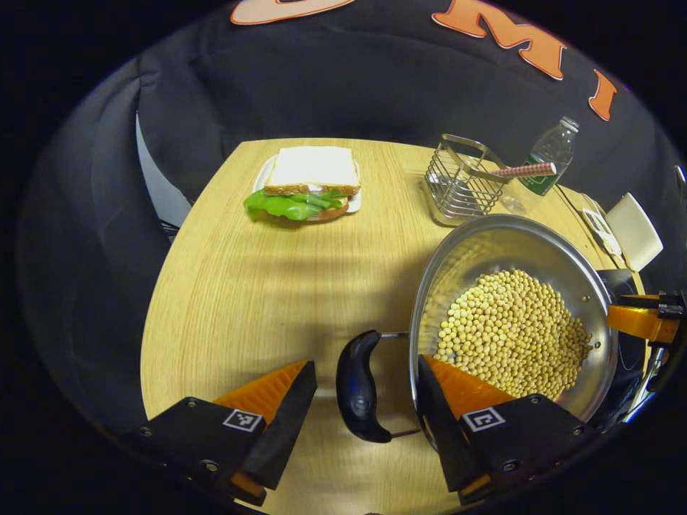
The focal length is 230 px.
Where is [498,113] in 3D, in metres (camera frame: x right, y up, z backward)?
(0.346, 0.382, -0.331)

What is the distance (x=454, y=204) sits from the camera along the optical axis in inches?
10.38

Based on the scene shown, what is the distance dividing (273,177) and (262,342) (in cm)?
20.9

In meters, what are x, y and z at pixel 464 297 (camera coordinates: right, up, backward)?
(0.124, -0.047, -0.208)

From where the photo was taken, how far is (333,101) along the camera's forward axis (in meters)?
0.371

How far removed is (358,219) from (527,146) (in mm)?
557

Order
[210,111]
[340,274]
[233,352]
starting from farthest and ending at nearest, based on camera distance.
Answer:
[210,111] > [340,274] > [233,352]

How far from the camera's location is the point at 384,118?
1.323 feet

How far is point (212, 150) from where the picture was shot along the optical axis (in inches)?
18.30

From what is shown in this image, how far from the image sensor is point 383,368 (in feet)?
0.589

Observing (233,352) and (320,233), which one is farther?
(320,233)

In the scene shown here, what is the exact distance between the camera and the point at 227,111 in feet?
1.208

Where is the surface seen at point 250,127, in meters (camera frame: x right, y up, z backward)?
(-0.220, 0.341, -0.421)

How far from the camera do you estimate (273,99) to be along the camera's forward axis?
0.357 meters

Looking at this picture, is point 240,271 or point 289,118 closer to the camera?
point 240,271

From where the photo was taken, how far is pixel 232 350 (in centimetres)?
18.0

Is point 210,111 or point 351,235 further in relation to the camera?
point 210,111

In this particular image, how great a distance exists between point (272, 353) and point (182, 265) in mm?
168

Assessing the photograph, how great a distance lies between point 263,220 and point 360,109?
347 millimetres

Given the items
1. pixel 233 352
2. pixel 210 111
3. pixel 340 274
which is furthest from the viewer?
pixel 210 111

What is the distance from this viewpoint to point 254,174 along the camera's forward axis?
1.136 ft

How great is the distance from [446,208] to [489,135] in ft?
1.199

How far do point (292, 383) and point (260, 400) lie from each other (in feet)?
0.084
